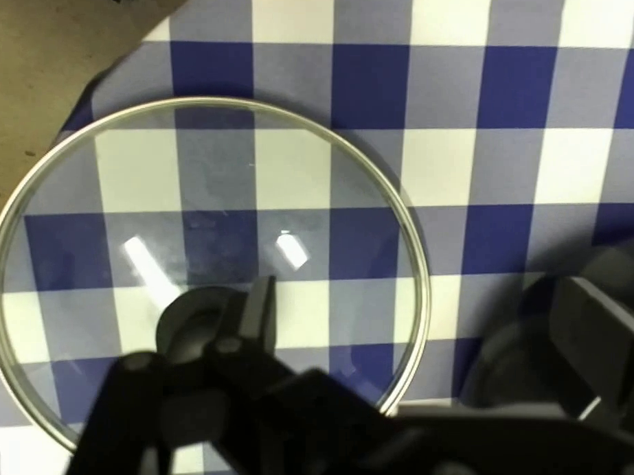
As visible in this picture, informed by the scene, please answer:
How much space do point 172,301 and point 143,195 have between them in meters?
0.06

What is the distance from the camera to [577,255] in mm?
299

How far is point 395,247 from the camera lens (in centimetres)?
29.1

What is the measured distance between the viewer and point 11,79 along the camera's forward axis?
889mm

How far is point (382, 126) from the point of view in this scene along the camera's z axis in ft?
0.89

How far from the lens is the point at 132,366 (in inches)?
4.20

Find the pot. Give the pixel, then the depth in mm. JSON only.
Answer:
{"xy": [509, 368], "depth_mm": 262}

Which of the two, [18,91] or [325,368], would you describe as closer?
[325,368]

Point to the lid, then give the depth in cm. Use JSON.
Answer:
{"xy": [220, 165], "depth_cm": 26.6}

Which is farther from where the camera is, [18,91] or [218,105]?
[18,91]

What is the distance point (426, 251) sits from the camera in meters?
0.29

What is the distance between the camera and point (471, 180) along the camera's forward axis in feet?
0.93

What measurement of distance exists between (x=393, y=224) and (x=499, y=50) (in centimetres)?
10.6

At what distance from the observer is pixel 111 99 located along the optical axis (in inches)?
9.92

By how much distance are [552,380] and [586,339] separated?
0.11 metres

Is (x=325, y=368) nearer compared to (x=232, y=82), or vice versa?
(x=232, y=82)

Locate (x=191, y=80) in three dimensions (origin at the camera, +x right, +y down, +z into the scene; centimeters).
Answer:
(-6.3, -7.9, 25.3)

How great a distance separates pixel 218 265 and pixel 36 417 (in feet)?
0.46

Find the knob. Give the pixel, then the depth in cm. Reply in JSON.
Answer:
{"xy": [186, 327], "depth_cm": 25.2}

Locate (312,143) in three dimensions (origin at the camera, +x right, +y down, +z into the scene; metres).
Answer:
(-0.003, -0.050, 0.267)
